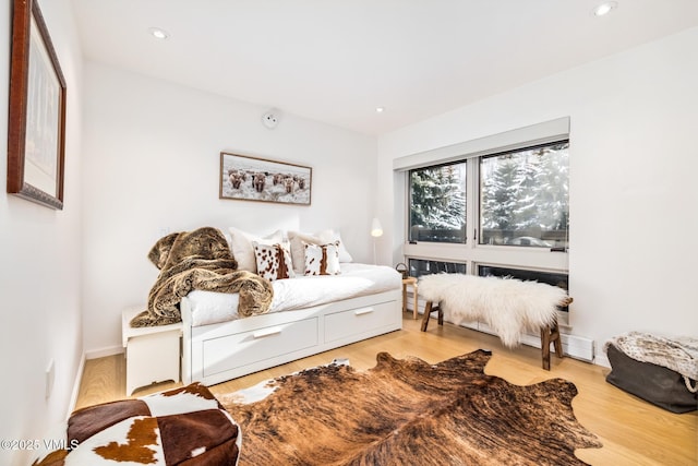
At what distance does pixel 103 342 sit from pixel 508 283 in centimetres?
355

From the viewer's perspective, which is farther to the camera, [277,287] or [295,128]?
[295,128]

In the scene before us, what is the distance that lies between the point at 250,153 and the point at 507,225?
9.33 feet

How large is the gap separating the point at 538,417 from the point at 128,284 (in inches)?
127

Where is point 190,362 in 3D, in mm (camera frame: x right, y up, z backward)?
(-1061, -868, -2166)

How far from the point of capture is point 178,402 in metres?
1.08

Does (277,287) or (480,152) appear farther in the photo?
(480,152)

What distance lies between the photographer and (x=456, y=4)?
1.98 metres

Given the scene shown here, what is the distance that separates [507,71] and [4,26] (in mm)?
3131

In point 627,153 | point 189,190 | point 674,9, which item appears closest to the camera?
point 674,9

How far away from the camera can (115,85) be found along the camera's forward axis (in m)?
2.73

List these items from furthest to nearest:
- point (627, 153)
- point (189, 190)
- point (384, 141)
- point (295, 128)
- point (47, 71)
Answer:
point (384, 141)
point (295, 128)
point (189, 190)
point (627, 153)
point (47, 71)

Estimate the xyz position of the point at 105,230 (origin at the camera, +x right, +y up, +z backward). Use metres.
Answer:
(-2.04, 0.02, -2.71)

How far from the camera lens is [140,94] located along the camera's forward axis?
2844 mm

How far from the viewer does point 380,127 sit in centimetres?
433

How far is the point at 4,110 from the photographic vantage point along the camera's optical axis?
893mm

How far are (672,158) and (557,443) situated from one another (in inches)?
84.1

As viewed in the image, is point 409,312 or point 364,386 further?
point 409,312

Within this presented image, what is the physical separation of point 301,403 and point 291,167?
257 centimetres

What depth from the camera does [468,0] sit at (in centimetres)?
194

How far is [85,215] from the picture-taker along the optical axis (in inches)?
104

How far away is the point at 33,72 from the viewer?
3.59 feet

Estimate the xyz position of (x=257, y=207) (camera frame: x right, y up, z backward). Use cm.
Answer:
(-100, 27, -355)
